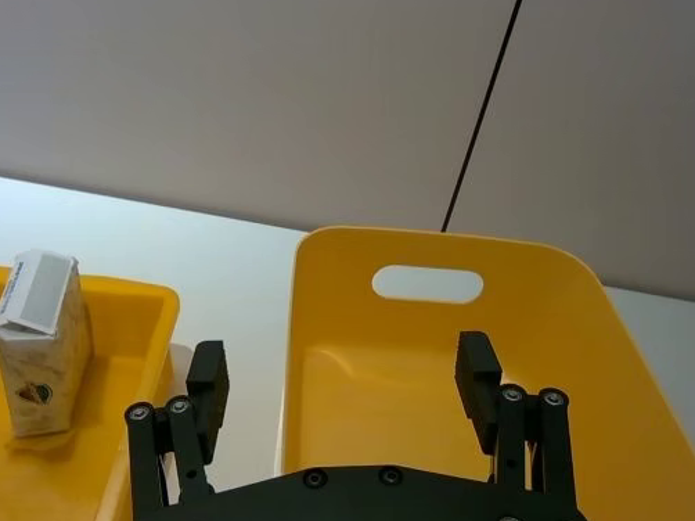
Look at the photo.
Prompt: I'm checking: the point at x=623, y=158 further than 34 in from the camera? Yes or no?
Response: No.

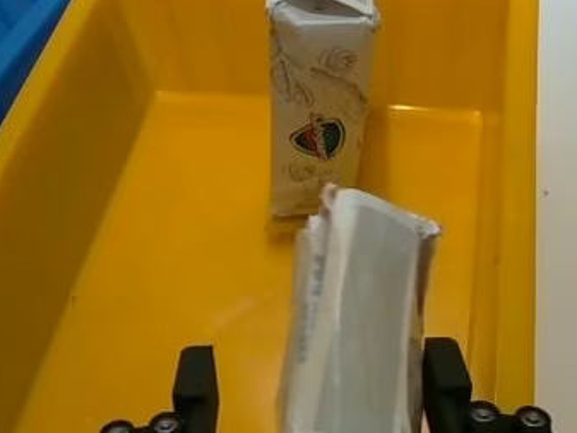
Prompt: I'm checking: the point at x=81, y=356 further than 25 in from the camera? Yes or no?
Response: No.

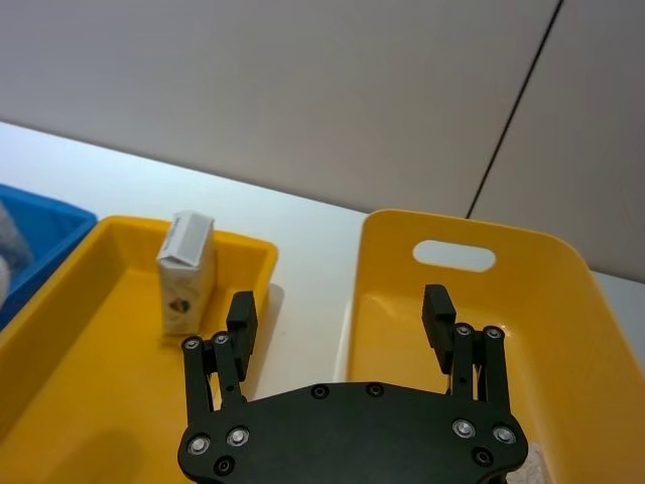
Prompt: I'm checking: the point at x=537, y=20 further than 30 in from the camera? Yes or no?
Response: No.

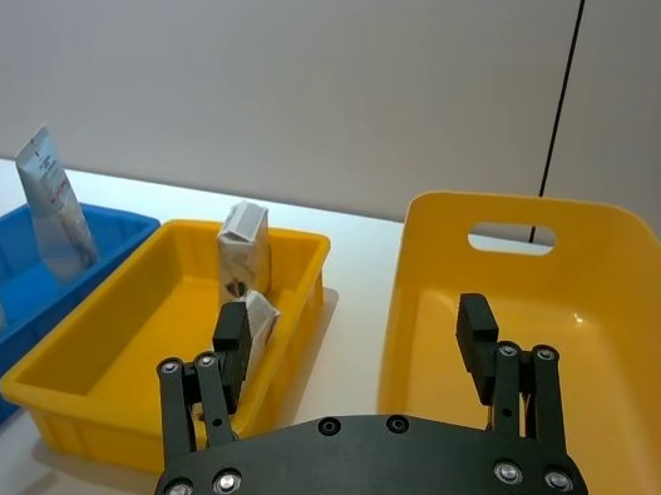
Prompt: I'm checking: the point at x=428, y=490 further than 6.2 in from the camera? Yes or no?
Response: No.

